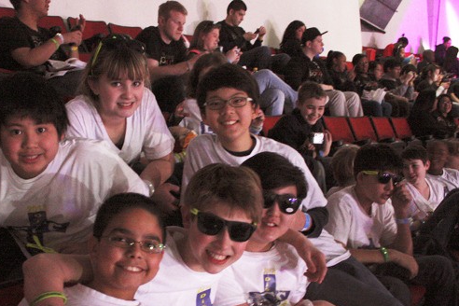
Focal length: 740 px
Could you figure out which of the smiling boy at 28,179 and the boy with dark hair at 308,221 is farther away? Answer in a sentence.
The boy with dark hair is more distant.
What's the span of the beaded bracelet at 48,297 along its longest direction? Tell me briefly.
Somewhere around 0.07 metres.
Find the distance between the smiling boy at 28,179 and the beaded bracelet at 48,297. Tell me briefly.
Straight line: 0.45 metres.
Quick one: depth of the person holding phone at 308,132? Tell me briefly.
Estimated at 3.30 metres.
